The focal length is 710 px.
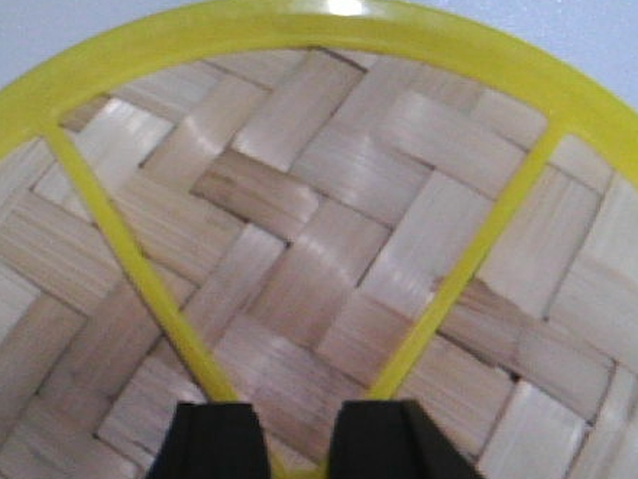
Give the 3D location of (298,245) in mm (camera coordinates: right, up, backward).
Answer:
(-4, -1, -147)

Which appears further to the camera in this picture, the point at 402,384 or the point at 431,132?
the point at 431,132

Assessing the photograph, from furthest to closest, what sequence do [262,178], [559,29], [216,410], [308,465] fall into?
[559,29]
[262,178]
[308,465]
[216,410]

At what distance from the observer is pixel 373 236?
149mm

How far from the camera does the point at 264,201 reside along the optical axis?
0.494 ft

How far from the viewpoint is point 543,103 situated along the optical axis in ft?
0.538

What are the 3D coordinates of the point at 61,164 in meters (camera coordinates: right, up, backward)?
(-0.056, 0.016, -0.155)

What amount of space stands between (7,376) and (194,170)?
0.187ft

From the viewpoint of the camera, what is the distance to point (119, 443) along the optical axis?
0.441ft

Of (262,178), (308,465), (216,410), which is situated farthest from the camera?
(262,178)

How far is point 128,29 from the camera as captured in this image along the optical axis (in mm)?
162

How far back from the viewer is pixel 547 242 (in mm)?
151

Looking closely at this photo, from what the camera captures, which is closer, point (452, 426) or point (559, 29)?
point (452, 426)

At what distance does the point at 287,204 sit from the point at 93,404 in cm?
5.6

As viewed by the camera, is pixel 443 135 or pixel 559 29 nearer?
pixel 443 135

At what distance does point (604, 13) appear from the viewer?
310 millimetres

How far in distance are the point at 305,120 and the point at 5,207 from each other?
68 mm

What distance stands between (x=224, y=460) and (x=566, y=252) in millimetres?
89

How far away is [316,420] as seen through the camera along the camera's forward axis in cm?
13.4

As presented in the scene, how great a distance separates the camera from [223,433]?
0.102m

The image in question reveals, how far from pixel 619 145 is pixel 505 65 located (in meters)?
0.031

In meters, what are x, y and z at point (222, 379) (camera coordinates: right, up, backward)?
(-0.019, -0.027, -0.137)

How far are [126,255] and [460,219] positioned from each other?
70mm
